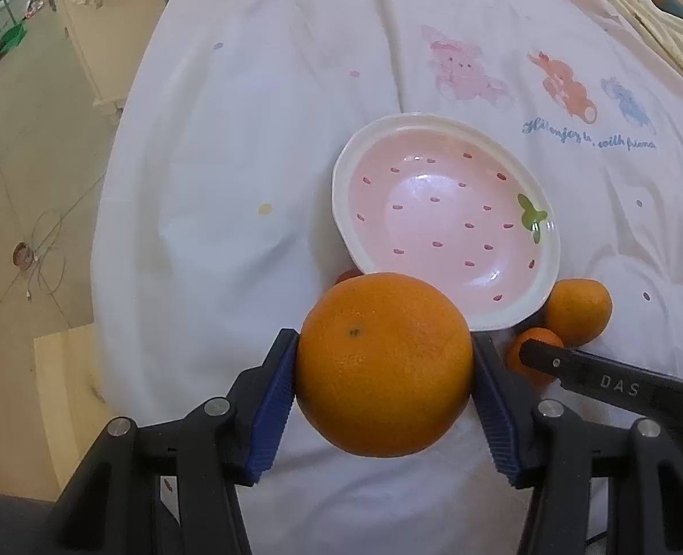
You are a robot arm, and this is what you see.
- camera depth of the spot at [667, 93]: 429 mm
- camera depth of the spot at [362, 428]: 94 mm
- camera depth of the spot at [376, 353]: 96 mm
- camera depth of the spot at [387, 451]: 96 mm
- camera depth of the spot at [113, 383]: 211 mm
